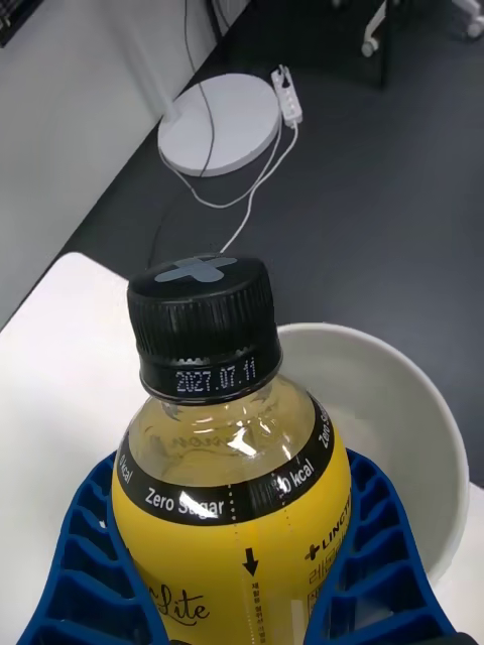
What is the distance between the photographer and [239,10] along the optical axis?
2.006 meters

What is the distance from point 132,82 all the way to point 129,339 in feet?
4.855

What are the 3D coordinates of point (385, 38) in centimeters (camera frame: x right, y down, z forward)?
(56.3, -109.4, 148.9)

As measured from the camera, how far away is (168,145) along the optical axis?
1.744 meters

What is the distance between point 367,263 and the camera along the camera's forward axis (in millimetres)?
1330

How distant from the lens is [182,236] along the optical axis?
1.565 meters

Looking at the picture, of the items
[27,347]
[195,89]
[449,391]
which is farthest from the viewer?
[195,89]

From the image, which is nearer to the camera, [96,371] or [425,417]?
[425,417]

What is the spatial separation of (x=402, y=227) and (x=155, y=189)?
3.322ft

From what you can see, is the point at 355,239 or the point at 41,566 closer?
the point at 41,566

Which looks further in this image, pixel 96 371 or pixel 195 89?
pixel 195 89

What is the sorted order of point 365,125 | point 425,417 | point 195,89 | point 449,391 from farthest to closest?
point 195,89
point 365,125
point 449,391
point 425,417

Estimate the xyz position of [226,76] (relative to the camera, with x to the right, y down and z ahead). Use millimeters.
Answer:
(-53, -1157, 1816)

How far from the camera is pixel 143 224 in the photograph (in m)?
1.640

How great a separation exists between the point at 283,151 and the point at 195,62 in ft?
2.430

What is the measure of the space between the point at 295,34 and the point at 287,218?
3.559ft

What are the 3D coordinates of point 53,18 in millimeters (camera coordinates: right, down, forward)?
(-606, -1014, 1292)

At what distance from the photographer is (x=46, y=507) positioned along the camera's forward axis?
1.823 ft

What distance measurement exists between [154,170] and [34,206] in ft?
1.737

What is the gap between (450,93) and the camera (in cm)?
152.6

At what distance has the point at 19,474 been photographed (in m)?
0.586

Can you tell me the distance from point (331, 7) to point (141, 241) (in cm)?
150.2

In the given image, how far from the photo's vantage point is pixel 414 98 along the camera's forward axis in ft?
5.106
